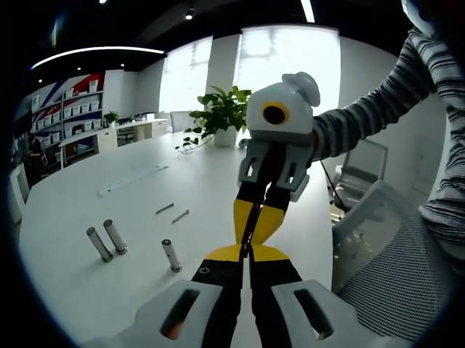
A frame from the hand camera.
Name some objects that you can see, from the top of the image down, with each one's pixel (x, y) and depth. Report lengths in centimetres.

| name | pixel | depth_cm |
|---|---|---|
| green potted plant | [224, 114] | 76.5 |
| gray mesh office chair | [362, 167] | 117.9 |
| metal cylinder | [176, 267] | 18.4 |

